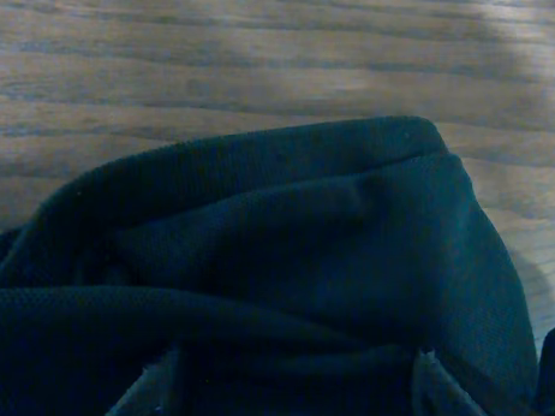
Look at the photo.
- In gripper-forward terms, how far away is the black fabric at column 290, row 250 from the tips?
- 2.5 cm ahead.
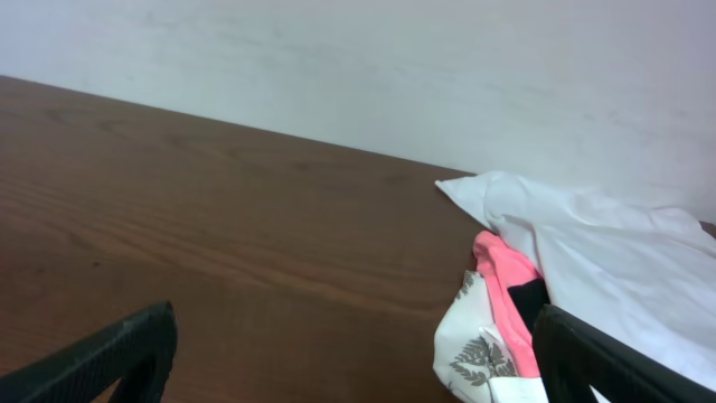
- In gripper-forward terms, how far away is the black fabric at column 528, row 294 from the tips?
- 18.6 cm ahead.
